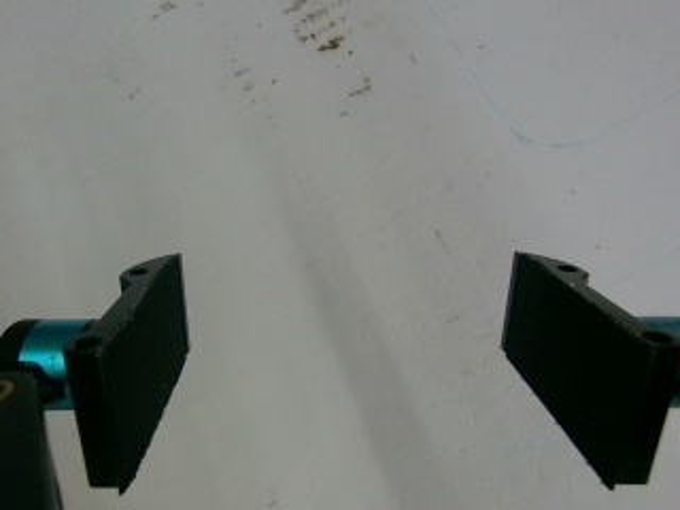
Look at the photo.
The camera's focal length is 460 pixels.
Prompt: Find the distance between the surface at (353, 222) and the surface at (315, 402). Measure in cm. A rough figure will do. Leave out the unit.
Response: 10

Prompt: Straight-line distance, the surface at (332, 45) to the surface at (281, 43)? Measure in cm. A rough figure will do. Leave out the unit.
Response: 3

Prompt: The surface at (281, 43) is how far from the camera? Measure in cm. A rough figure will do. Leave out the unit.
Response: 27

